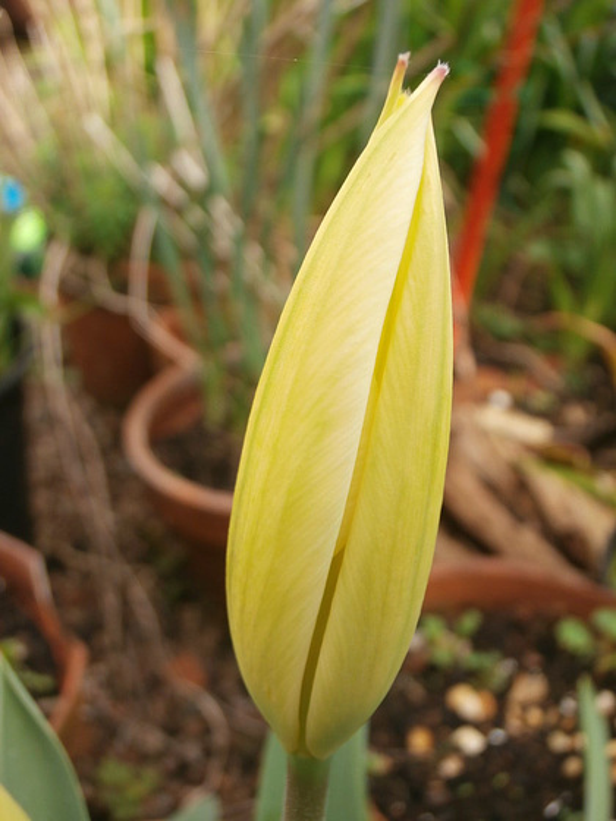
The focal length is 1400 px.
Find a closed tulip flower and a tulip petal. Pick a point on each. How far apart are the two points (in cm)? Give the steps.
Closed tulip flower: at (351, 444), depth ≈ 14.7 cm
Tulip petal: at (316, 421), depth ≈ 14.6 cm
Difference across the image ≈ 0.4 cm
Depth difference = 14.7 − 14.6 = 0.1 cm
Total distance = √(difference across the image² + depth difference²) = √(0.4² + 0.1²) = 0.4 cm
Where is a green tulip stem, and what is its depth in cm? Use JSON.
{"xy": [305, 789], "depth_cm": 16.2}
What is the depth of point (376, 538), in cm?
15.0
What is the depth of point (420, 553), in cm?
15.1
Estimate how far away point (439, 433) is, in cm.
14.7
